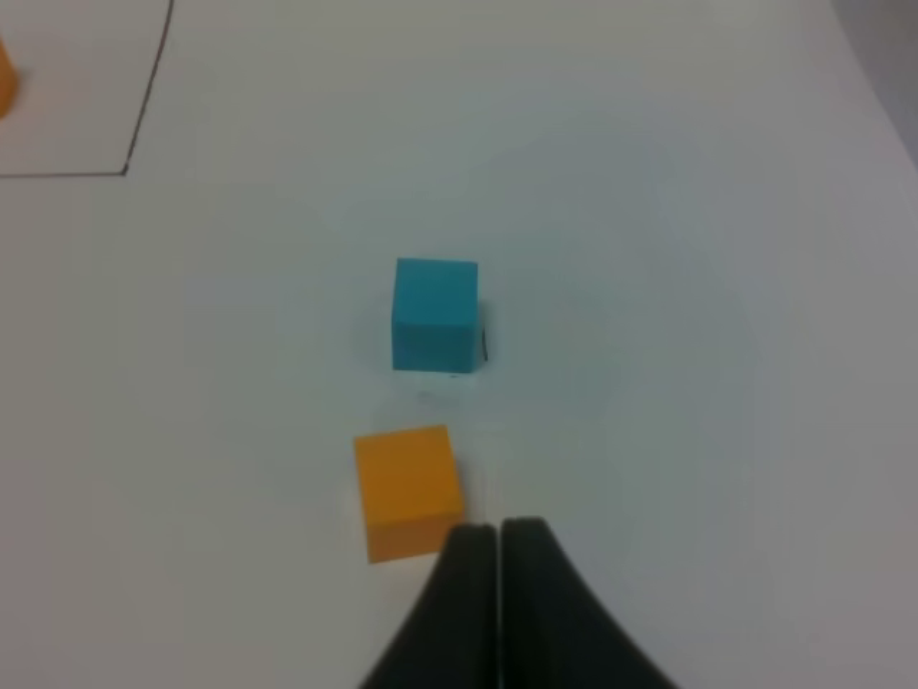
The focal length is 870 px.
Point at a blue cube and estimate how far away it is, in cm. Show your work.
Location: (435, 305)
Endpoints: (432, 370), (438, 259)
Span in pixels = √((438 - 432)² + (370 - 259)²) = 111 px
Real span ≈ 5.5 cm
Depth = focal length × real span / span in pixels = 870 × 5.5 / 111 = 43.1 cm
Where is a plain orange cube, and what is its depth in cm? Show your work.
Location: (406, 467)
Endpoints: (401, 433), (419, 553)
Span in pixels = √((419 - 401)² + (553 - 433)²) = 121 px
Real span ≈ 5.3 cm
Depth = focal length × real span / span in pixels = 870 × 5.3 / 121 = 38.1 cm
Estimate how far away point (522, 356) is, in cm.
45.3
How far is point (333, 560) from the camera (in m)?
0.382
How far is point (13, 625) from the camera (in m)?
0.358
